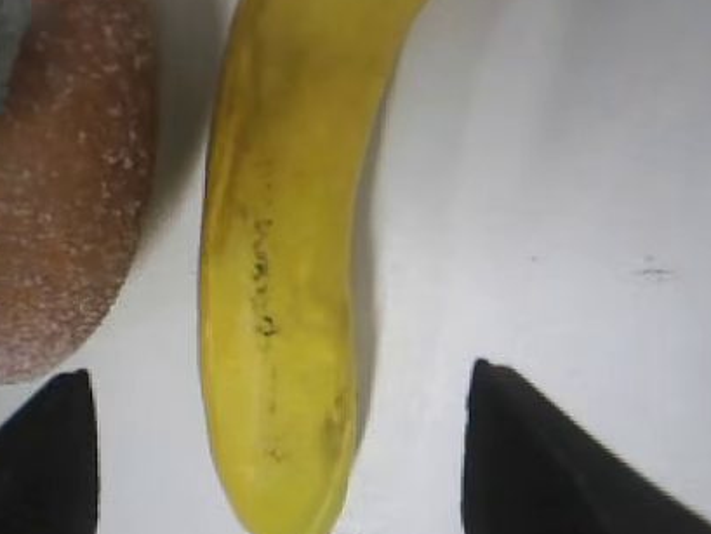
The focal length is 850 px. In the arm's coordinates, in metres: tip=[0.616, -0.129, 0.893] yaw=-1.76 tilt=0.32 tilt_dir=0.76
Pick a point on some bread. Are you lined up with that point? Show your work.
Bread: pixel (6, 273)
Spot straight below the gripper: (351, 294)
Gap right in the image ≈ -0.069 m
Gap up in the image ≈ 0.007 m
Image right, in the arm's axes = (cos(yaw), sin(yaw)) = (cos(-1.76), sin(-1.76)) = (-0.188, -0.982)
Image up, in the arm's axes = (-sin(yaw), cos(yaw)) = (0.982, -0.188)
Move = gap right × image right + gap up × image up = -0.069 × (-0.188, -0.982) + 0.007 × (0.982, -0.188) = (0.020, 0.066) m
Goal = tip + move = (0.616, -0.129) + (0.020, 0.066) = (0.636, -0.063) m
Distance to move = √(0.020² + 0.066²) = 0.069 m
Lined up (within 0.02 m)? 0.069 ≥ 0.02, so no
